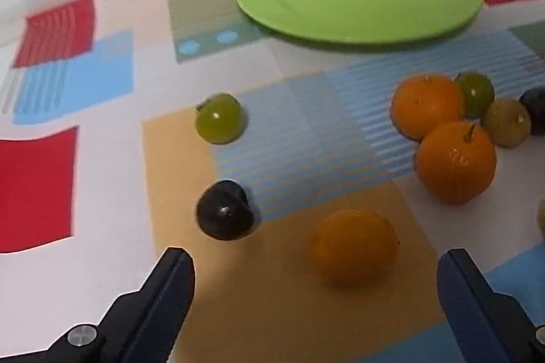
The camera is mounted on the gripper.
If someone at the camera is told to take the rightmost of the two, which do they pick, the loose green fruit located at 219,118 or the small orange located at 353,245? -> the small orange
If the image is read out row by row starting from the top, is the loose green fruit located at 219,118 reached after the small orange located at 353,245? -> no
Of the small orange located at 353,245 or the loose green fruit located at 219,118, which would a right-moving sweep hit last? -> the small orange
